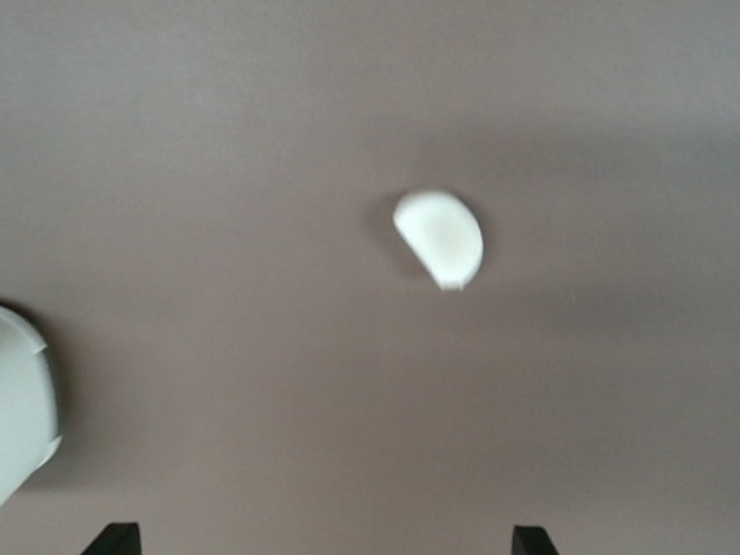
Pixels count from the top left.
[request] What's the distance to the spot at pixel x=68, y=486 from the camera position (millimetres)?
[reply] 477mm
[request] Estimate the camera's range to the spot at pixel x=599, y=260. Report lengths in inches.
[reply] 17.2in
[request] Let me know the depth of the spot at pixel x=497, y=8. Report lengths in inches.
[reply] 15.6in
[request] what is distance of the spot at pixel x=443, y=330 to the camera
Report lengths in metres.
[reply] 0.448m
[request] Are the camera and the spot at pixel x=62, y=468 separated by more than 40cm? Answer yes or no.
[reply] Yes
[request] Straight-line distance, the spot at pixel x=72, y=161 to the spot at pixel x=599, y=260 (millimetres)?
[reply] 360mm
